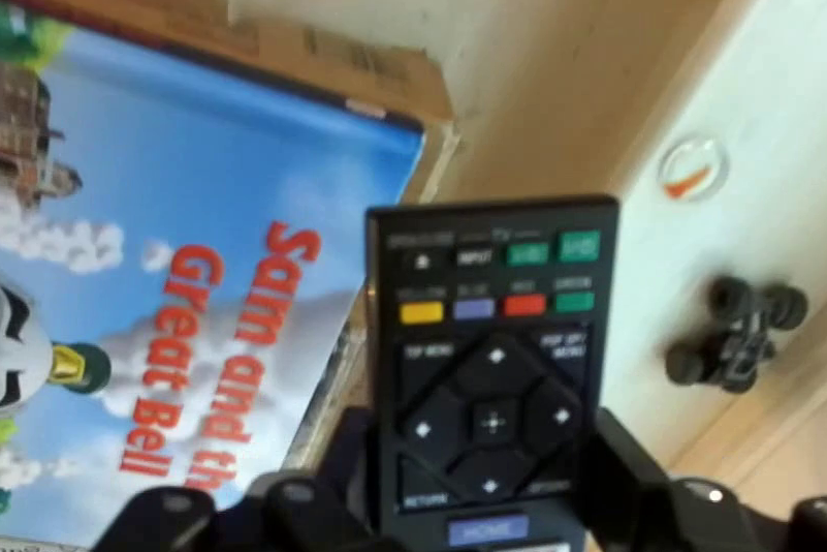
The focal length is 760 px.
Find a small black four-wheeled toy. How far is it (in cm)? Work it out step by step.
Location: (739, 332)
Edges: (702, 385), (769, 282)
Span in pixels = sqrt((769 - 702)**2 + (385 - 282)**2) = 123 px
Actual span ~ 3.5 cm
Distance from the camera = focal length * actual span / span in pixels = 760 * 3.5 / 123 = 21.6 cm
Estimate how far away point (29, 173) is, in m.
0.196
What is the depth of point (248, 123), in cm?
19.1
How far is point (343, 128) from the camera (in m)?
0.193
